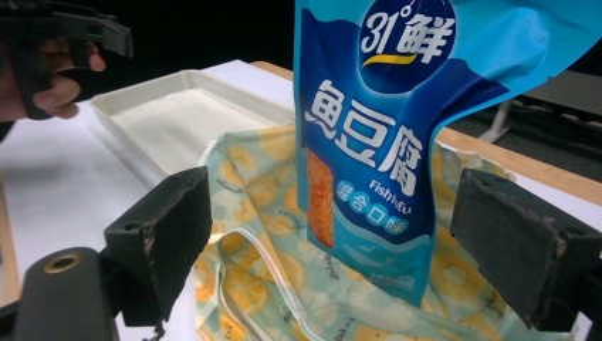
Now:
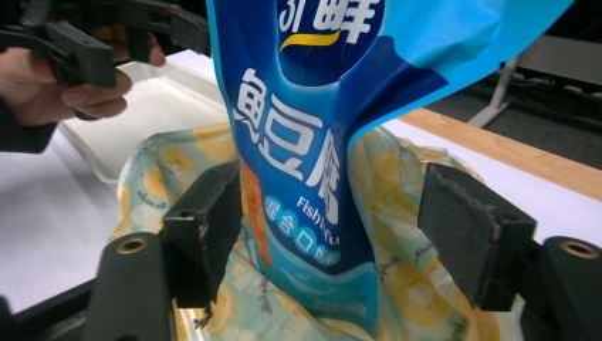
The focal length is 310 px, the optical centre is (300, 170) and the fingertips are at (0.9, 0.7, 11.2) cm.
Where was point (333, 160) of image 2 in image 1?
[413, 146]
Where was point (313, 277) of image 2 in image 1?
[377, 248]
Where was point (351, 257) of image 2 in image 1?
[414, 228]
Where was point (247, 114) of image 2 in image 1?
[321, 116]
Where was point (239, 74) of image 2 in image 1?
[316, 84]
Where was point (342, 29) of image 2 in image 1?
[419, 52]
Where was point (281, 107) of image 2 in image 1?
[362, 109]
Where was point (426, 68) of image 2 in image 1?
[493, 80]
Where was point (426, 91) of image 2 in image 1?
[492, 96]
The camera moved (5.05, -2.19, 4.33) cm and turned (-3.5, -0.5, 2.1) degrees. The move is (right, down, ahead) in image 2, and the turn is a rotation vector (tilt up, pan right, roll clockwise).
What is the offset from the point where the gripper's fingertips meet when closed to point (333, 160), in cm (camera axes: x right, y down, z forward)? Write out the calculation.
Match in image 1: (413, 146)
Lens distortion: small
Without the rotation = (413, 146) rotated by (3.5, 0.5, -2.1) degrees = (416, 122)
Disparity in x = 416 - 333 = 83 px
Pixels from centre = 416 - 300 = 116 px
Depth = (focal length * move right - pixels from centre * move ahead) / disparity = (310 * 5.05 - 116 * 4.33) / 83 = (1565.5 - 502.28) / 83 = 1063.22 / 83 = 12.8 cm
Right of the camera = (x - centre x) * depth / focal length = (333 - 300) * 12.8 / 310 = 1.4 cm
Down from the camera = (y - centre y) * depth / focal length = (160 - 170) * 12.8 / 310 = -0.4 cm
From the fingertips = (right, down, depth) - fingertips = (1.4, -0.4, 12.8) - (0.9, 0.7, 11.2) = (0.5, -1.1, 1.6) cm
If I closed now, would that point be between the fingertips? no
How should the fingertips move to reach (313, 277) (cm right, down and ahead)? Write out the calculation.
Match in image 1: (377, 248)
Lens distortion: small
Without the rotation = (377, 248) rotated by (3.5, 0.5, -2.1) degrees = (381, 225)
Disparity in x = 381 - 313 = 68 px
Pixels from centre = 381 - 300 = 81 px
Depth = (focal length * move right - pixels from centre * move ahead) / disparity = (310 * 5.05 - 81 * 4.33) / 68 = (1565.5 - 350.73) / 68 = 1214.77 / 68 = 17.9 cm
Right of the camera = (x - centre x) * depth / focal length = (313 - 300) * 17.9 / 310 = 0.8 cm
Down from the camera = (y - centre y) * depth / focal length = (277 - 170) * 17.9 / 310 = 6.2 cm
From the fingertips = (right, down, depth) - fingertips = (0.8, 6.2, 17.9) - (0.9, 0.7, 11.2) = (-0.1, 5.5, 6.7) cm
If I closed now, would that point be between the fingertips? no
